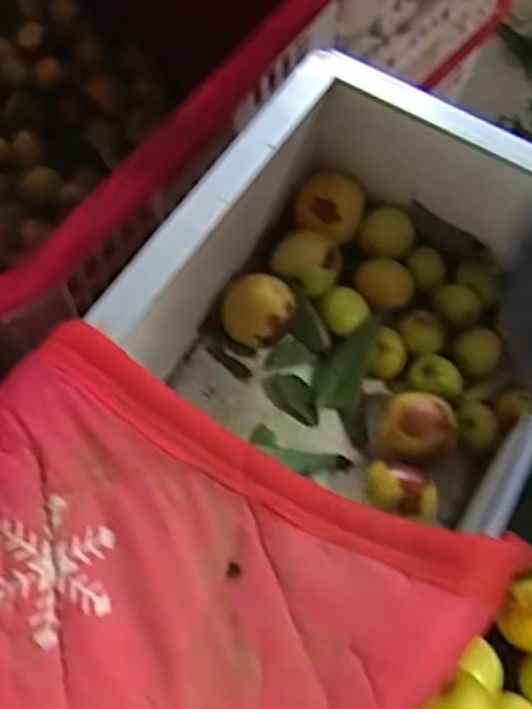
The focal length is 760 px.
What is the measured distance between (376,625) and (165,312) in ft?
0.72

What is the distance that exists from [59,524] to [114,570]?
0.093 feet

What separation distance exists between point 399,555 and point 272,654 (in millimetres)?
69

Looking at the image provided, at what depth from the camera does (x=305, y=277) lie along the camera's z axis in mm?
464

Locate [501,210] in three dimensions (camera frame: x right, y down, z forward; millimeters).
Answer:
(143, -88, 455)

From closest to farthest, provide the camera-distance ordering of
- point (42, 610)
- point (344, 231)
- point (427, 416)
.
1. point (42, 610)
2. point (427, 416)
3. point (344, 231)

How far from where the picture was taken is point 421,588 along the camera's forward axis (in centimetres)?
32.4

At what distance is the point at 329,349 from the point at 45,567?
22.8 centimetres

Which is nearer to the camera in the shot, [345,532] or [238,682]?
[238,682]

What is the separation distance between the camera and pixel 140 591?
1.001 feet

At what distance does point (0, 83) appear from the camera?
0.65m

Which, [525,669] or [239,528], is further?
[525,669]

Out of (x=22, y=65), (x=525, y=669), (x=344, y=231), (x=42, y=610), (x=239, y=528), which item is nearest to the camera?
(x=42, y=610)

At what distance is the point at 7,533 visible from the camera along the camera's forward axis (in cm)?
29.4

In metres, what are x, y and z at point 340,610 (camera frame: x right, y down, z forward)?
(0.031, 0.104, 0.317)

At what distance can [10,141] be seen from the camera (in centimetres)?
65.7

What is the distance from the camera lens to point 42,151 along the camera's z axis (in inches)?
25.88

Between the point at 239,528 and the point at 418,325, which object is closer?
the point at 239,528

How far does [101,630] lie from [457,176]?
0.32 meters

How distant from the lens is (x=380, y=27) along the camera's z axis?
0.60m

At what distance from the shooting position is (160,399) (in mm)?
335

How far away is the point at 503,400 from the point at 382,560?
16.6 cm

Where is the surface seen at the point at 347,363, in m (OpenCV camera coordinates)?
(0.049, 0.005, 0.455)
